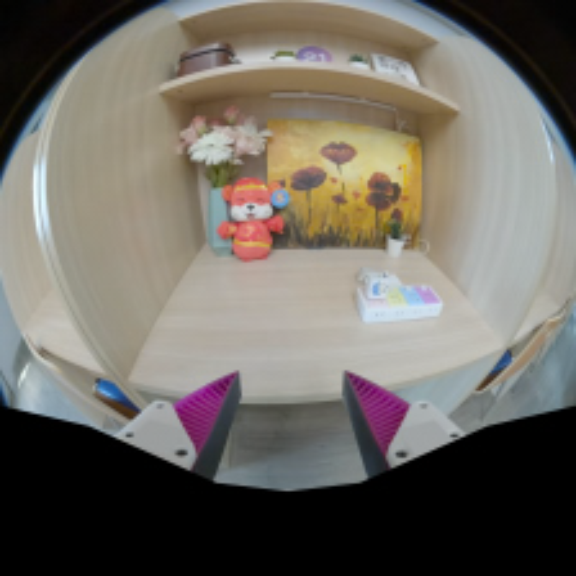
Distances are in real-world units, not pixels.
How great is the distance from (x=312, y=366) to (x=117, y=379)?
13.20 inches

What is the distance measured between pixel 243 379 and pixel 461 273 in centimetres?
58.3

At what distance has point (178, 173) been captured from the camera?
1.633 feet

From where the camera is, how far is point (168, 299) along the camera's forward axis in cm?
47.6

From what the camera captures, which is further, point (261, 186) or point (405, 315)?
point (261, 186)

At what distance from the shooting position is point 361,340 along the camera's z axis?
1.210ft

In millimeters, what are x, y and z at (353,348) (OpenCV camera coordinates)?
(108, 102, 355)

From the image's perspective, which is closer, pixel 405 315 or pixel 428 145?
pixel 405 315

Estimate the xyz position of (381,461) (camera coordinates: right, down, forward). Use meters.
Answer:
(0.036, 0.068, 0.061)

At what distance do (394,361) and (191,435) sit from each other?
334 mm

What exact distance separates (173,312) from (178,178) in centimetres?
35.4

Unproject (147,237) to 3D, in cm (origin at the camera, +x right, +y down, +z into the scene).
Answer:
(-28.8, -10.1, 38.7)

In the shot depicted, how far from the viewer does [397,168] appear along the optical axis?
1.867 ft

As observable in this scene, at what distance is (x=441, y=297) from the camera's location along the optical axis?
46.0 cm

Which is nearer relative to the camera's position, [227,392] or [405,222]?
[227,392]

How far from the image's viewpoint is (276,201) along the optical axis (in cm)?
58.5

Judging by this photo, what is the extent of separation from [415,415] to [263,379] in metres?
0.259

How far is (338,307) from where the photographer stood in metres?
0.445

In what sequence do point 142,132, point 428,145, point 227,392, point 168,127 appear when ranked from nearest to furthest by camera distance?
point 227,392 → point 142,132 → point 168,127 → point 428,145

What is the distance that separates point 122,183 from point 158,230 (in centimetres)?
16.3

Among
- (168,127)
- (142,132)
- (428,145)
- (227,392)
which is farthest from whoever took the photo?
(428,145)

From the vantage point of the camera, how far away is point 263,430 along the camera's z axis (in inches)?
32.20

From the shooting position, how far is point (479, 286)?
39.9 cm
